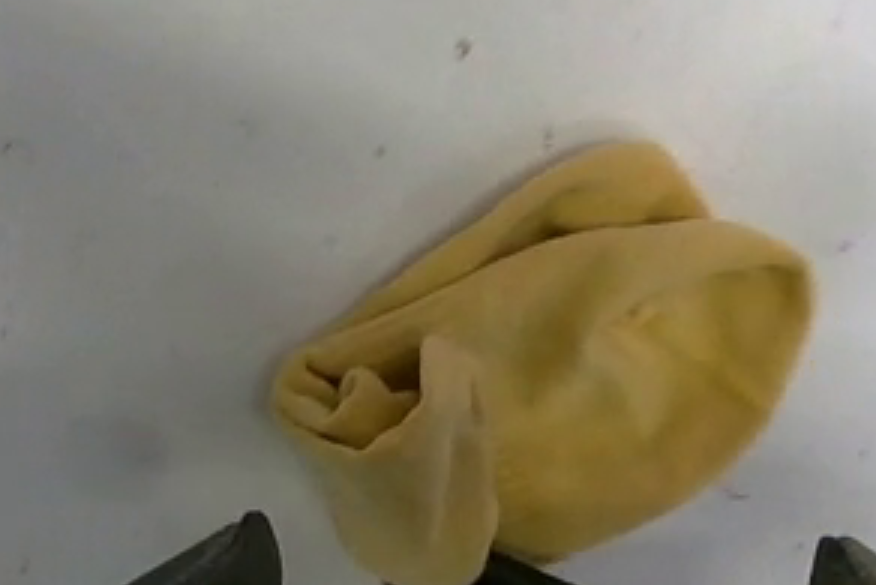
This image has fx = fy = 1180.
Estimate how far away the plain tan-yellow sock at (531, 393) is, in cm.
22.3
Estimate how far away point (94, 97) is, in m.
0.169
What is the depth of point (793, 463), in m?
0.311
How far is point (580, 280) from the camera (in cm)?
21.4
